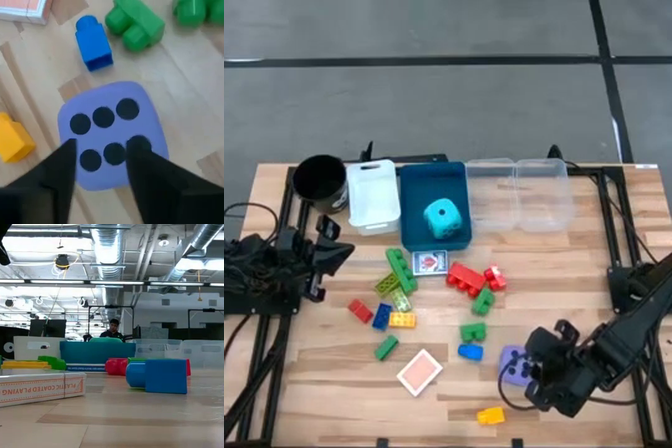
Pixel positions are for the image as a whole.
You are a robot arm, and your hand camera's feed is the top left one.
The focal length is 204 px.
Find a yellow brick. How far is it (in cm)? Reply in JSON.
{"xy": [9, 137], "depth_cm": 22.4}
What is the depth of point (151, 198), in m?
0.07
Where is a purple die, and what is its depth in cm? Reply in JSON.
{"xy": [112, 133], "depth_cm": 15.2}
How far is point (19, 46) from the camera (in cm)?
27.5
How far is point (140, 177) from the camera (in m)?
0.08
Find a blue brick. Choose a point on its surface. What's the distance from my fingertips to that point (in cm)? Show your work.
Where the fingertips would meet: at (102, 147), depth ≈ 10.9 cm
Blue brick: at (93, 45), depth ≈ 21.9 cm
Ahead = object depth − fingertip depth = 21.9 − 10.9 = 11.0 cm
Right of the fingertips ≈ 0.2 cm
Down from the fingertips ≈ -9.1 cm
Distance = √(ahead² + right² + down²) = √(11.0² + 0.2² + (-9.1)²) = 14.3 cm
